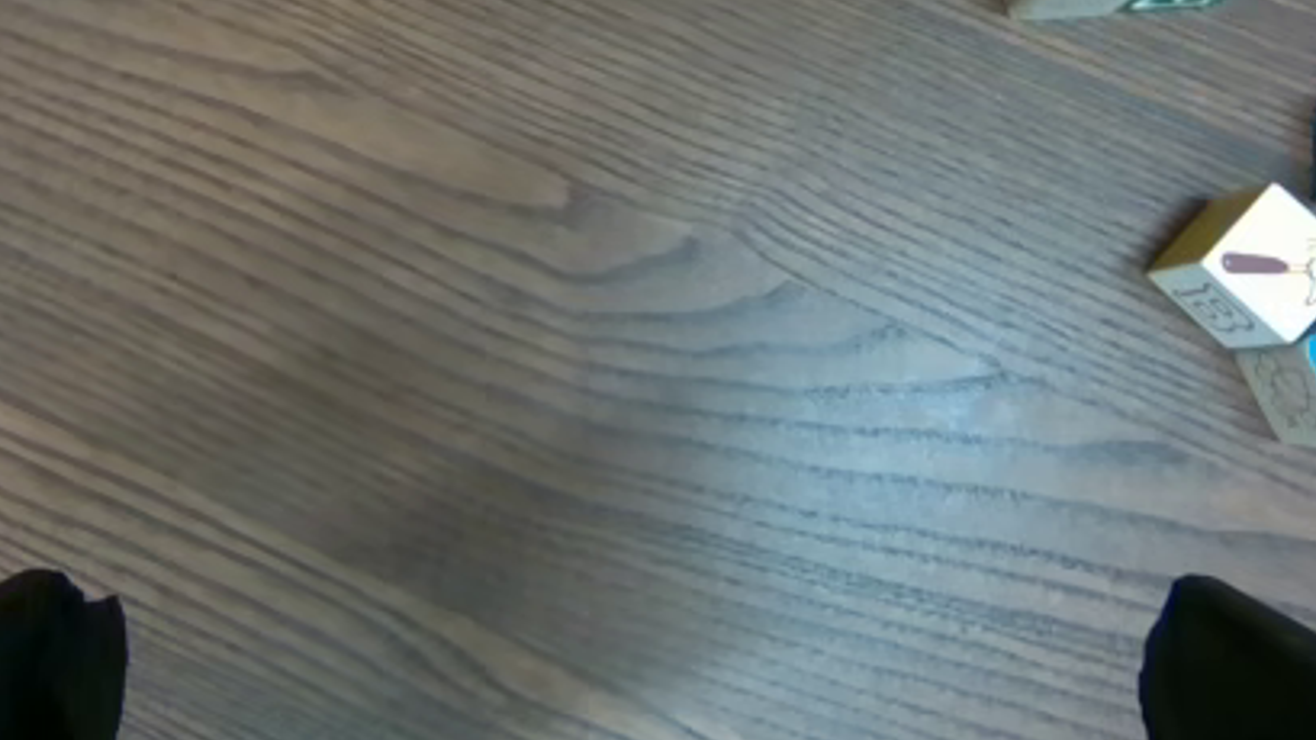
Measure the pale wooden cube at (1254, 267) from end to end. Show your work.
True size ≈ 3.8 cm
Edges: (1204, 324), (1308, 209)
Size in pixels = sqrt((1308 - 1204)^2 + (324 - 209)^2) = 155 px
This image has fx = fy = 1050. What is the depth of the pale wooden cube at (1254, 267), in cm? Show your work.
Distance = focal length * true size / size in pixels = 1050 * 3.8 / 155 = 25.7 cm
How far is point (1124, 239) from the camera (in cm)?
29.6
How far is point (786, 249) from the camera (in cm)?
29.7
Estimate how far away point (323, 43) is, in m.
0.31
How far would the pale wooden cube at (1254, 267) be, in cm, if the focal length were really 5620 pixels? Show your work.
Distance = focal length * true size / size in pixels = 5620 * 3.8 / 155 = 137.8 cm
